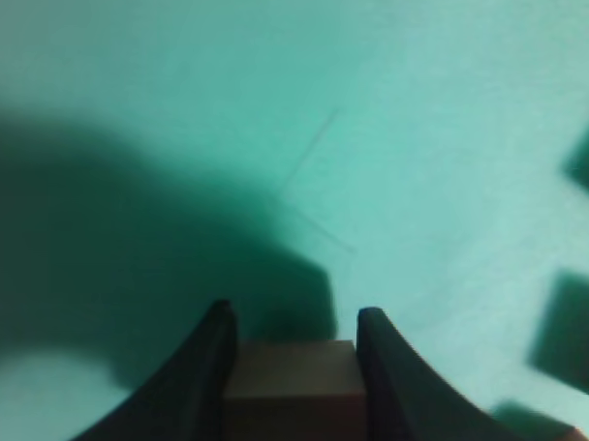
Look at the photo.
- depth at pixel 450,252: 13.7cm
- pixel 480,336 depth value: 14.2cm
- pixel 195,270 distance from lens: 13.1cm
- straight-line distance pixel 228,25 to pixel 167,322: 8.1cm
